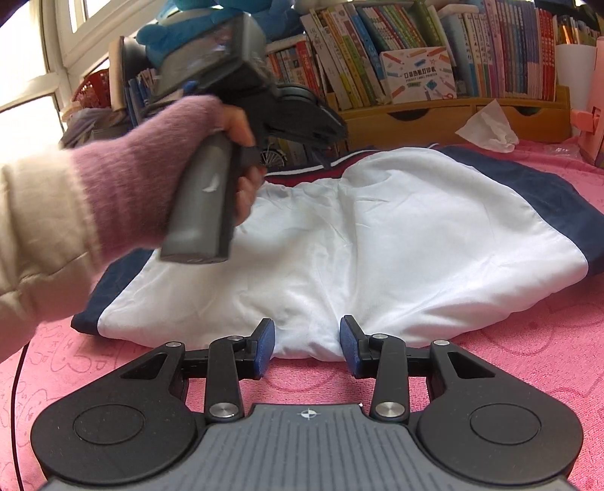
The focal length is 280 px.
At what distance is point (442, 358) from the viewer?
0.077 m

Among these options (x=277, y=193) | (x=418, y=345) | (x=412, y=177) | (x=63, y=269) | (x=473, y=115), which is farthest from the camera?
(x=473, y=115)

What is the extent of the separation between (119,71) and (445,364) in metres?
0.625

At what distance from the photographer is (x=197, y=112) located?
0.133 m

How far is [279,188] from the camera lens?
1.075ft

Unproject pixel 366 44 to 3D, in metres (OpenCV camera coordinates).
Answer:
(0.105, -0.385, 0.393)

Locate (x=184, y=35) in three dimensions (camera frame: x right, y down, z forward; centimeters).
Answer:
(-21.9, -39.7, 34.9)

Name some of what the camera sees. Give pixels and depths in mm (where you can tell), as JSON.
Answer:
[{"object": "fluffy pink cuff", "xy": [141, 170]}, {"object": "desk", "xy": [538, 343], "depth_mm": 118}, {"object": "crumpled white tissue", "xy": [487, 128], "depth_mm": 361}]

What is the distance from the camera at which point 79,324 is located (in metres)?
0.213

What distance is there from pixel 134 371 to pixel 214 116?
0.136m

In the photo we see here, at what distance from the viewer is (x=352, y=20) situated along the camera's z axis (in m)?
0.371

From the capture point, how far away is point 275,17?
0.357 meters

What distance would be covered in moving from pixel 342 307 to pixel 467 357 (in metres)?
0.095

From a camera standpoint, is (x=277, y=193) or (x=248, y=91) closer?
(x=248, y=91)

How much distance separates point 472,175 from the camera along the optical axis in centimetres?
21.0

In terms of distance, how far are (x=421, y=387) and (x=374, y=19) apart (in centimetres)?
55.8

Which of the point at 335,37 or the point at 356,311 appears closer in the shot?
the point at 356,311

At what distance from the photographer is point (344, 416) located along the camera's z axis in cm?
5.6
